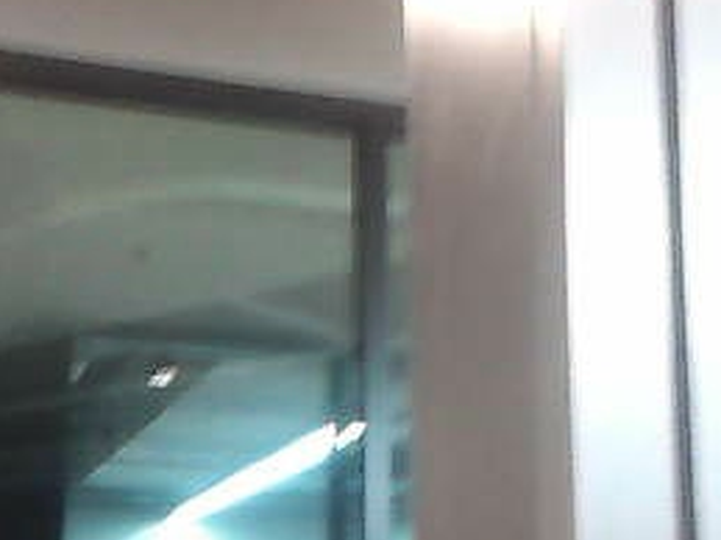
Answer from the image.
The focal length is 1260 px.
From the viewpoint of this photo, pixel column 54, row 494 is 2.68 meters away.
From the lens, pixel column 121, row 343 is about 2.81 meters away.
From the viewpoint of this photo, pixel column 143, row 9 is 2.60 meters away.
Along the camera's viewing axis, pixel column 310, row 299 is 2.94 meters out.
